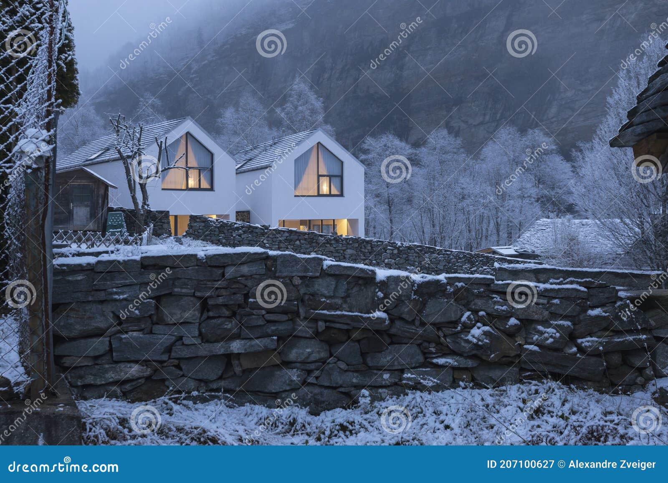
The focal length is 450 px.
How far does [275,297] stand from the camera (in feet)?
17.7

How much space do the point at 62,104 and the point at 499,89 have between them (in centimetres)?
4739

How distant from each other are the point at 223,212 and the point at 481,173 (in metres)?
23.5

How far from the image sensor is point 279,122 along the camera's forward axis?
46500 mm

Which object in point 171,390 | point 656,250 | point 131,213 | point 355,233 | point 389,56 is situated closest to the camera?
point 171,390

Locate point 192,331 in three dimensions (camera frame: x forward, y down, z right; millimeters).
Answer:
(5074, 1026, -1612)

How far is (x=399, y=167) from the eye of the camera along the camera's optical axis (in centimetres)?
3575

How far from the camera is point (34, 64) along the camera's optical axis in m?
4.40

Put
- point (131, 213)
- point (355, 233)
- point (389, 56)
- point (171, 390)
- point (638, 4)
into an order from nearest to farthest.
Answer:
point (171, 390), point (131, 213), point (355, 233), point (638, 4), point (389, 56)

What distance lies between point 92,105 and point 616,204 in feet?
177

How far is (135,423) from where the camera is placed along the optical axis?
4.33m

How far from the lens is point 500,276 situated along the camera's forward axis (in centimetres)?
602

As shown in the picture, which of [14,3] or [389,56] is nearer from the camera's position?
[14,3]

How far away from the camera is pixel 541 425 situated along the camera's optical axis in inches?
195

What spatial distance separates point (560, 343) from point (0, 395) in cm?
601

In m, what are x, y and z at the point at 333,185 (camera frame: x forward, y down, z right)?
(22.52, -2.84, -0.03)

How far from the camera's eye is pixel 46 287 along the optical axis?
154 inches

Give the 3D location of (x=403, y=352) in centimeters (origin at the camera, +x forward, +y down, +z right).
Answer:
(561, 139, 87)

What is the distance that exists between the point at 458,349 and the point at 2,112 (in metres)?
5.84

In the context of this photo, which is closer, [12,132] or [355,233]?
[12,132]

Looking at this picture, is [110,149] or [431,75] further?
[431,75]

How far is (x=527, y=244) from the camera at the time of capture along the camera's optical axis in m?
20.9
